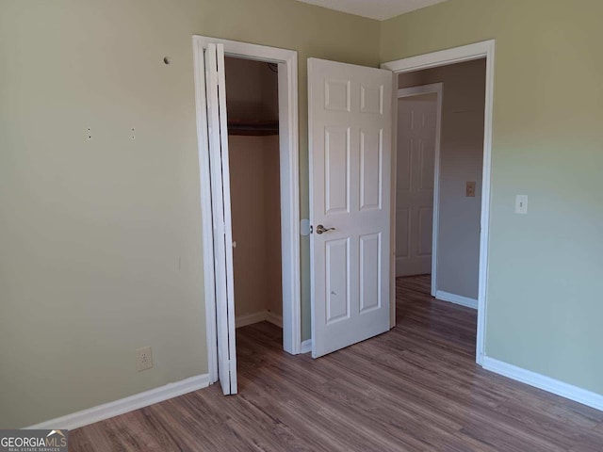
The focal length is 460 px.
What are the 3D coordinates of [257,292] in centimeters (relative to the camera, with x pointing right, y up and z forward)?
(-40, -60, 418)

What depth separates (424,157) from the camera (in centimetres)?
562

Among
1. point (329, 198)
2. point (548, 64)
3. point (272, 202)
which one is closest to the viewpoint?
point (548, 64)

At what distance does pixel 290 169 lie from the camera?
328cm

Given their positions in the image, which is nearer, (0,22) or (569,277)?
(0,22)

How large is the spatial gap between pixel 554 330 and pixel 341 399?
1387mm

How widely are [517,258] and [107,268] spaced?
2.52m

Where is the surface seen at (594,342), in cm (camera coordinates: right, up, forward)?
(171, -68, 268)

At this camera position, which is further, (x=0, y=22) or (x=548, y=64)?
(x=548, y=64)

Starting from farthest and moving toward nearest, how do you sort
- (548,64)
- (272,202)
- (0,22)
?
(272,202) → (548,64) → (0,22)

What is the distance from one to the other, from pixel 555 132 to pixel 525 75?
0.41 m

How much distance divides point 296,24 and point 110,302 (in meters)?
2.20

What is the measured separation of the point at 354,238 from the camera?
351cm

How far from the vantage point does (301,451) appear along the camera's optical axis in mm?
2322

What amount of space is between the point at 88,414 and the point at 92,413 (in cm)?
2

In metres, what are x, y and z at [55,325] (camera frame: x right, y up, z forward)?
(-1.30, -0.53, 2.43)

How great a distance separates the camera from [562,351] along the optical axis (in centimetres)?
282

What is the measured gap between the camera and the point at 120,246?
259 centimetres

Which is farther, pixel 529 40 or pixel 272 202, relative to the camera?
pixel 272 202

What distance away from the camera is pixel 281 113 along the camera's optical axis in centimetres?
328

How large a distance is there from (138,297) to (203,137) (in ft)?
3.37

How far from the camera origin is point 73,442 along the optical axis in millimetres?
2408

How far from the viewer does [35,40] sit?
2.24m
